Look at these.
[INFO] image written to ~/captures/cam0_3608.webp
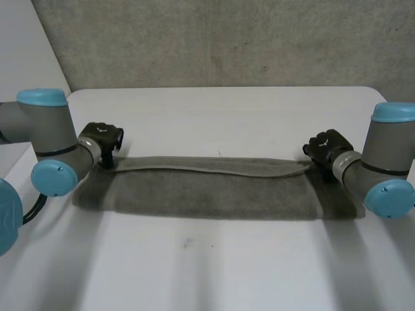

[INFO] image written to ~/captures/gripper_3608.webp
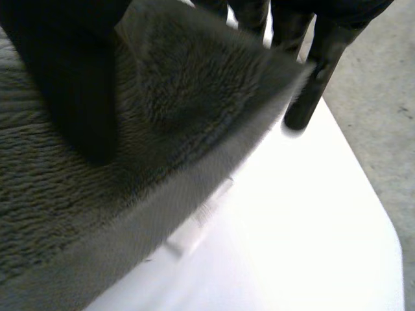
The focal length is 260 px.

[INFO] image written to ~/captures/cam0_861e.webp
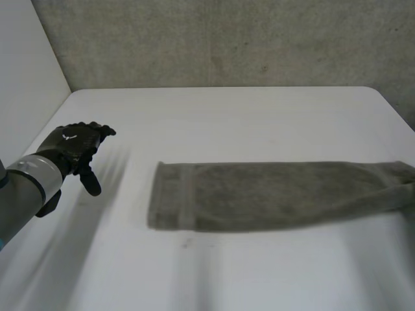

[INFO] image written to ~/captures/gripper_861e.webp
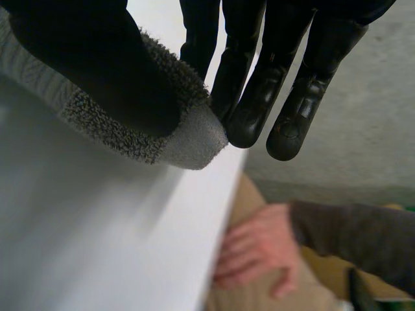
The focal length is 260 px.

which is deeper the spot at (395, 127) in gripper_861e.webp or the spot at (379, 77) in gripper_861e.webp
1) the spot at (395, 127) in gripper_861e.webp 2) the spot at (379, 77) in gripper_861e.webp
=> 1)
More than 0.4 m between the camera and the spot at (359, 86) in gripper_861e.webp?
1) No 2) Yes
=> 2)
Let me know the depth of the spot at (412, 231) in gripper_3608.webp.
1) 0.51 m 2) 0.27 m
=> 1)
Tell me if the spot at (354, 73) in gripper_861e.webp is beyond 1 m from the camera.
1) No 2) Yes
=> 1)
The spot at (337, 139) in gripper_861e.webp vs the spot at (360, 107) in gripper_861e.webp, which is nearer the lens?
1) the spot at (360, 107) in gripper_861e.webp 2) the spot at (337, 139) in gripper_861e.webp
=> 1)
